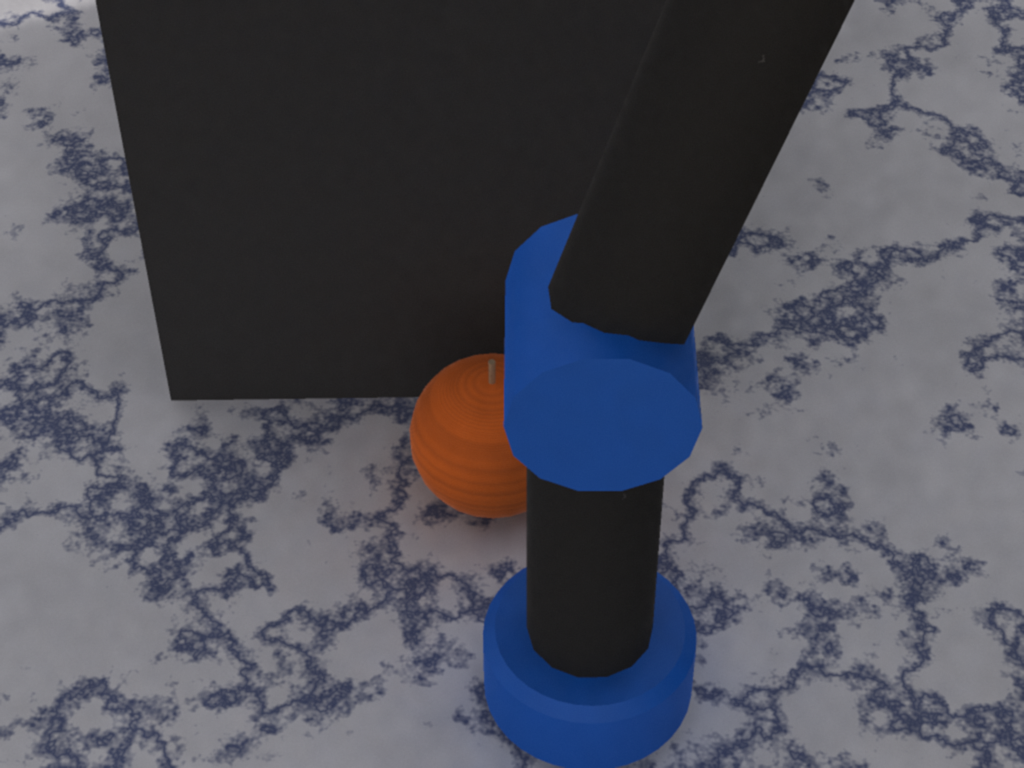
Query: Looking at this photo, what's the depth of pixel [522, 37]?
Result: Approx. 0.646 m.
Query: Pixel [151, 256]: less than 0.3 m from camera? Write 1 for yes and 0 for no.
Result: 0
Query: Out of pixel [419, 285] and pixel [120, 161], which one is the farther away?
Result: Pixel [120, 161].
